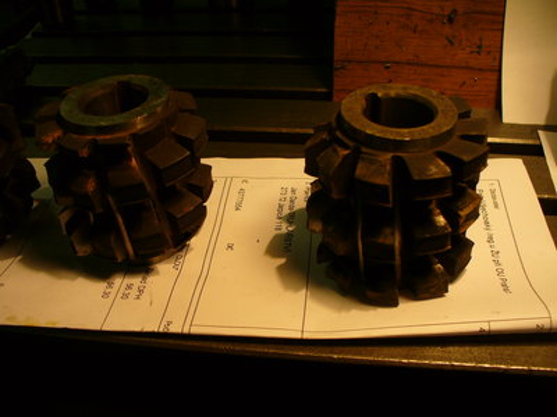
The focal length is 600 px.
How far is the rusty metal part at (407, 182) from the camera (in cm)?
22.4
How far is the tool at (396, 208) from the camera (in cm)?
22.4
